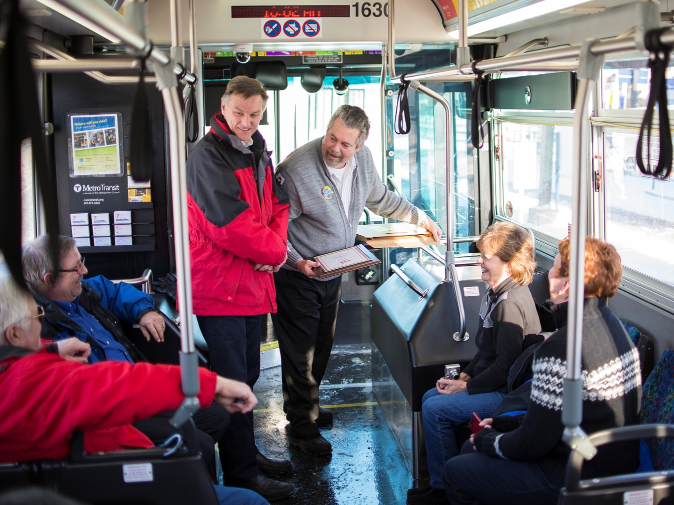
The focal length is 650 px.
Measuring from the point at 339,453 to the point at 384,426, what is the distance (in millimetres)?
461

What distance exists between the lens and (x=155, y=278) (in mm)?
4897

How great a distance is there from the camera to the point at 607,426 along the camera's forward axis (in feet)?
6.93

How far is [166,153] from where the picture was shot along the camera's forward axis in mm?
4761

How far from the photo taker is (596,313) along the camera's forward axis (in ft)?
7.14

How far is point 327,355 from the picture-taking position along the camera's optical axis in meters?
3.97

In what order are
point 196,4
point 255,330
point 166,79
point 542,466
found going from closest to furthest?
point 166,79 < point 542,466 < point 255,330 < point 196,4

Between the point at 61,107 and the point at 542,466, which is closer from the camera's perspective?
the point at 542,466

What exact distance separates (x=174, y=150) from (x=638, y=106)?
2.52 metres

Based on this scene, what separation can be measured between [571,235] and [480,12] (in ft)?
8.67

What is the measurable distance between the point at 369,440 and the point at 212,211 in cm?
178

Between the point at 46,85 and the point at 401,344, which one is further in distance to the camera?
the point at 46,85

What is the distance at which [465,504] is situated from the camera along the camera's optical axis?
2478mm

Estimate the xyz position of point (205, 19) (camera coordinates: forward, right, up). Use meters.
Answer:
(4.54, -0.92, 1.63)

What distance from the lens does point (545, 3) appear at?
309cm

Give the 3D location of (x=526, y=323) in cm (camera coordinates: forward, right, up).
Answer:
(289, 84, -32)

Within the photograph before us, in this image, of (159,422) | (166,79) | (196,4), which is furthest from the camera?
(196,4)

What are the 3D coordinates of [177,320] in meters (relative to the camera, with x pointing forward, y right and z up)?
(3.78, -0.93, -0.39)

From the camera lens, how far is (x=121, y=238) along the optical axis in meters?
4.79

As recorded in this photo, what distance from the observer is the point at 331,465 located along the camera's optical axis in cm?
361

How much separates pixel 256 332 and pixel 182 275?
1708 millimetres

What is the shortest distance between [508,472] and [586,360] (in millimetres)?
507
